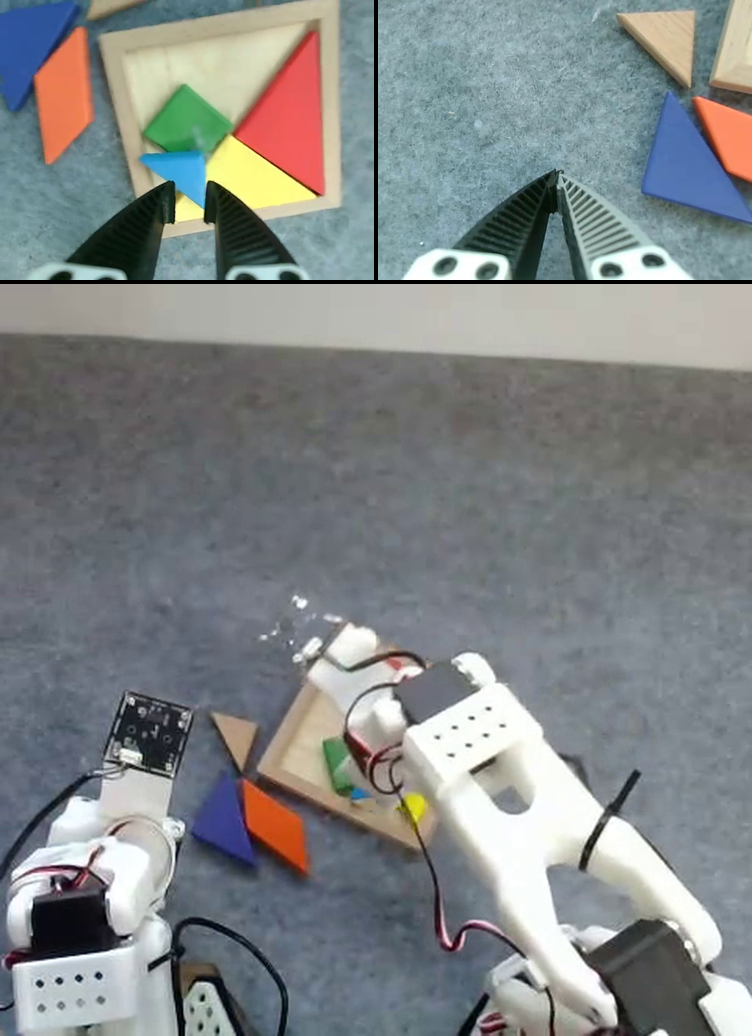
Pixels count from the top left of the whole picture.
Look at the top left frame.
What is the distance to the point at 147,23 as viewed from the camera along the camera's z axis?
13.9 centimetres

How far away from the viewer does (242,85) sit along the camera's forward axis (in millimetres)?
146

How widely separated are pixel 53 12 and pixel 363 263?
0.244m

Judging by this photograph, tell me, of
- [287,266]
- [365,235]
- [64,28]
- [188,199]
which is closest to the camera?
[287,266]

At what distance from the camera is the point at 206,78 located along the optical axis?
0.145 meters

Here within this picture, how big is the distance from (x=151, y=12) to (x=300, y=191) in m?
0.131

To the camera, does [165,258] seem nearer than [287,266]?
No

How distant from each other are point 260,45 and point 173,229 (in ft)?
0.384

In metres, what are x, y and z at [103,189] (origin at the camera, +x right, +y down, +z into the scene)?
(-0.055, 0.030, 0.161)

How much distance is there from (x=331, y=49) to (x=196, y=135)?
0.084 m

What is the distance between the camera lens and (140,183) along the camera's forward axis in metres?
0.153

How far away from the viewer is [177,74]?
5.67 inches

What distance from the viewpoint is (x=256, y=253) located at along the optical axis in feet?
0.270

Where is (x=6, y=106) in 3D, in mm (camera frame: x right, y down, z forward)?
(-104, -19, 147)

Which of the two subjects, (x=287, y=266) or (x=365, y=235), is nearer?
(x=287, y=266)

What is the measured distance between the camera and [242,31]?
0.135 meters

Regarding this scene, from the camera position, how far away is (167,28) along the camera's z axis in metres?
0.132
